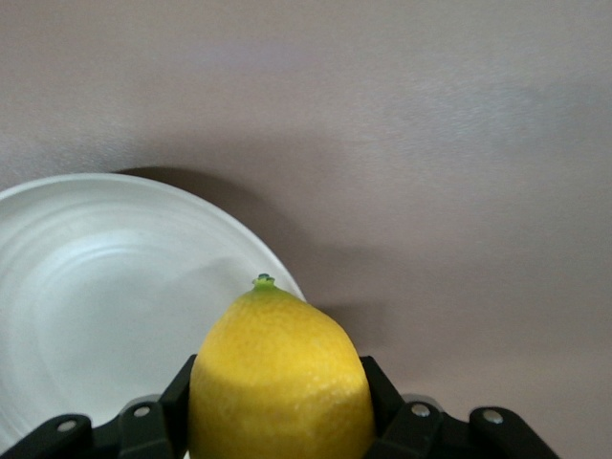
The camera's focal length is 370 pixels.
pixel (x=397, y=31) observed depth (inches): 6.4
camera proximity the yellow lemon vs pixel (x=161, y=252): yellow lemon
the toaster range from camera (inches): not in the image
